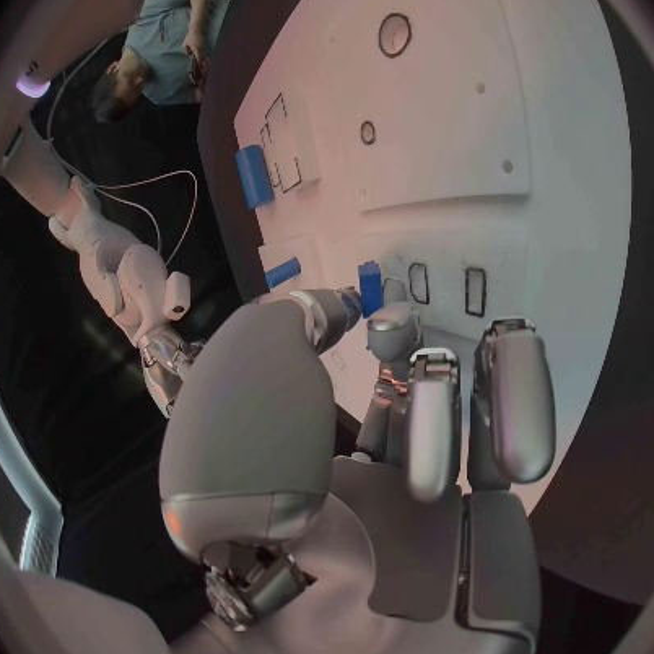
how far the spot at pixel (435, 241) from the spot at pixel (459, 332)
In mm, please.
48
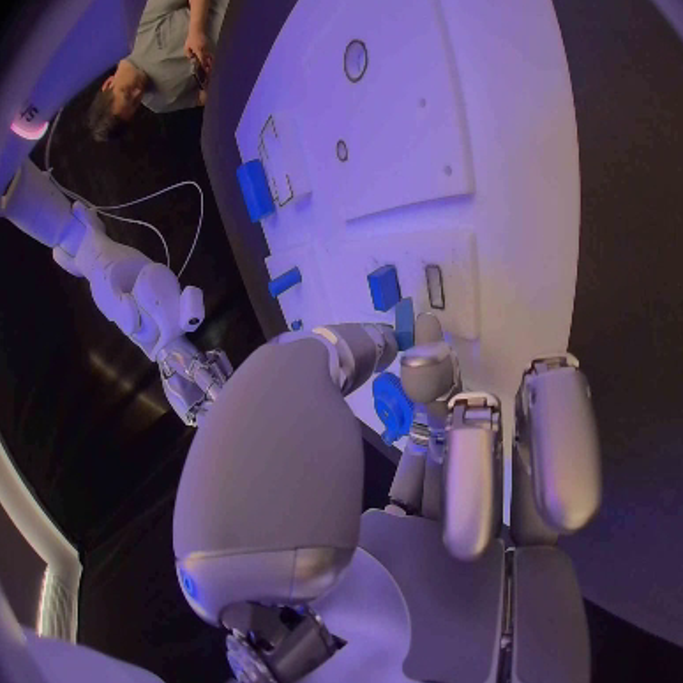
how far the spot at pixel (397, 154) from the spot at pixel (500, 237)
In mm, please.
68
